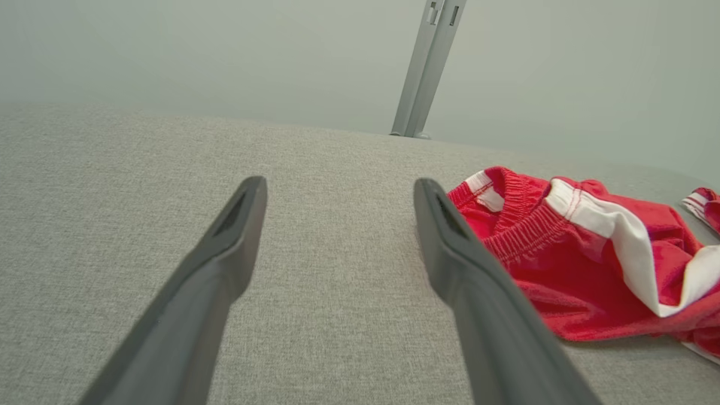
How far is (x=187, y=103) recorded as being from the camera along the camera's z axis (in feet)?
2.24

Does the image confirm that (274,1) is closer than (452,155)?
No

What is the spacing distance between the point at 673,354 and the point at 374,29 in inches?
23.70

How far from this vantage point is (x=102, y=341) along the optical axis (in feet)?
0.60

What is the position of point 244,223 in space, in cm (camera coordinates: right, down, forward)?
(-2.7, 0.5, 8.4)

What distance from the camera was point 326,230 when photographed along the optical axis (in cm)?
28.1

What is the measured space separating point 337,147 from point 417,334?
8.99 inches

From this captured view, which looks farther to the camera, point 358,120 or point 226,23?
point 358,120

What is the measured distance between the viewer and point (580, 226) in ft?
0.70

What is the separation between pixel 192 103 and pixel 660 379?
74.2cm

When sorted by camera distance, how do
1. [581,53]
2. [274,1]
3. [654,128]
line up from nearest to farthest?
[274,1]
[581,53]
[654,128]

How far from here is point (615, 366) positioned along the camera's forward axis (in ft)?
0.81

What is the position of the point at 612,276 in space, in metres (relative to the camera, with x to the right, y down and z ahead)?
(0.151, 0.044, 0.235)

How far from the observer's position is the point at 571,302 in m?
0.24

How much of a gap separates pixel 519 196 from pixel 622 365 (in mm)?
125

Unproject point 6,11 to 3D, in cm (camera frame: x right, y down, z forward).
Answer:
(-61.2, -32.9, 53.1)

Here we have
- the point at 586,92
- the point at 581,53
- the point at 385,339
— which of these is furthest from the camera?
the point at 586,92

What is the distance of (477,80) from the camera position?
0.75 meters

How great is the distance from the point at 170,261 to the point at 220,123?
0.728 ft

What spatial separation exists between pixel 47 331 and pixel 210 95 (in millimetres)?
588

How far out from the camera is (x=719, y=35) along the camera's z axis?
76.7 cm

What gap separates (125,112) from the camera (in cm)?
38.3

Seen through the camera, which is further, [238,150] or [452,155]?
[452,155]
